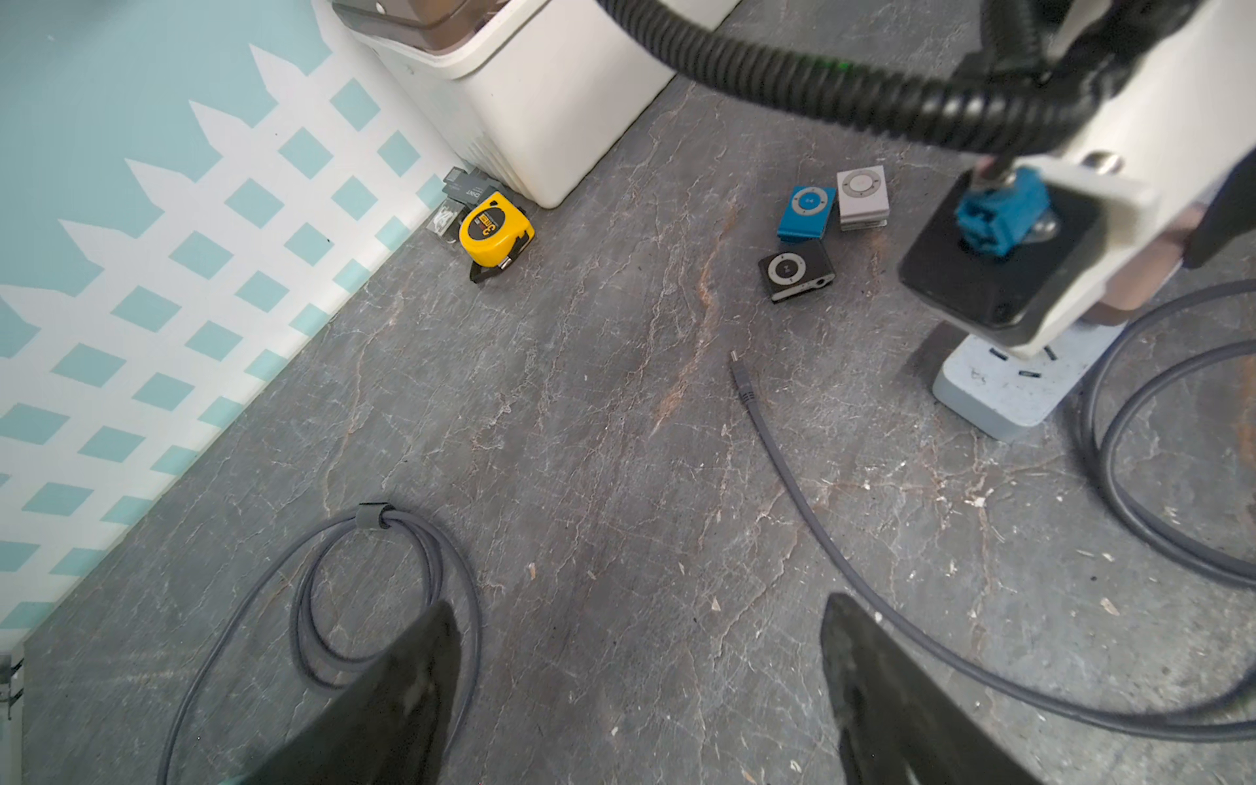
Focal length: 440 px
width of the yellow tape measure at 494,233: 5.5 centimeters
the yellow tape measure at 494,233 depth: 36.1 centimeters
